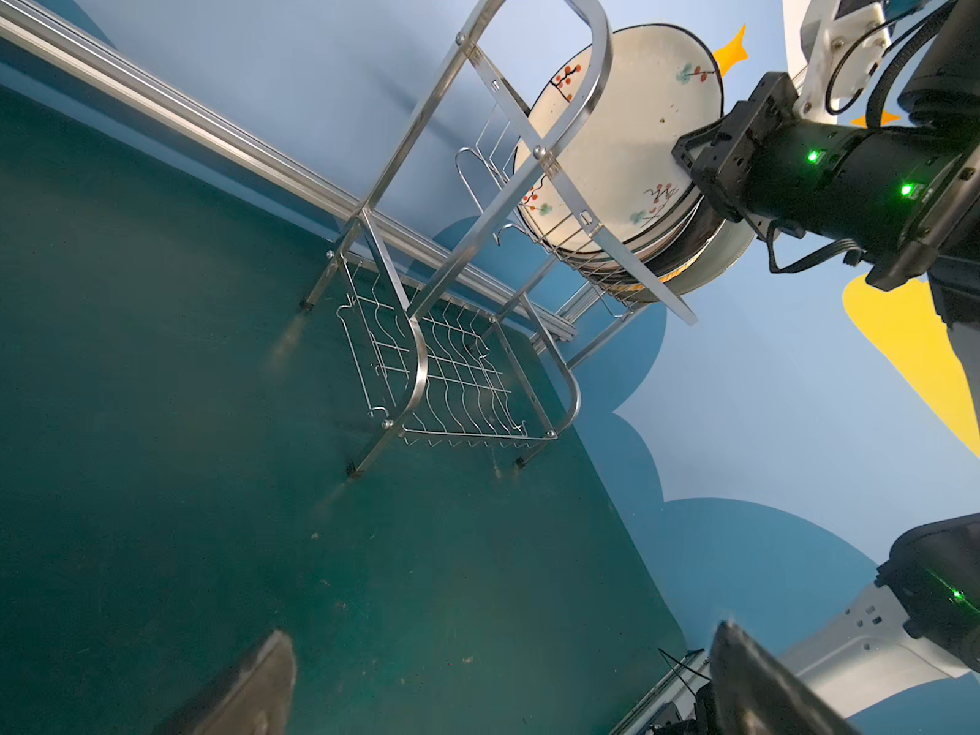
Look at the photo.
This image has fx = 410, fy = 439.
Looking at the fingertips, which is closer: the plate seen at <664, 90> or the dish rack seen at <422, 345>? Use a full sentence.
Of the plate seen at <664, 90> and the dish rack seen at <422, 345>, the one closer to the gripper's fingertips is the dish rack.
